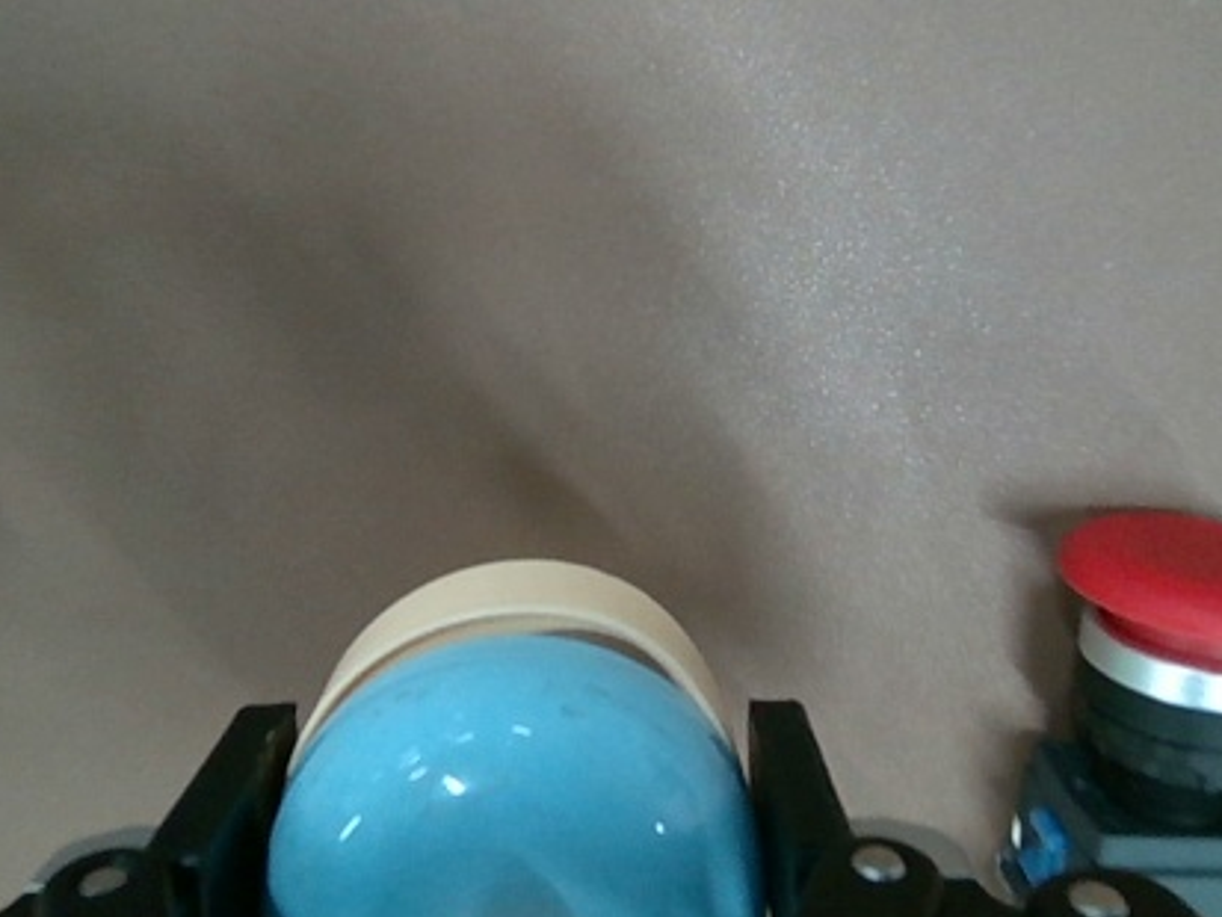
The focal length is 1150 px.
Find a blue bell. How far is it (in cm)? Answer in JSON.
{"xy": [516, 862], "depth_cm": 11.4}
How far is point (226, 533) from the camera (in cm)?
18.0
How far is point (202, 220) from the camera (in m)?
0.17
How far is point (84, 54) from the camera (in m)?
0.17
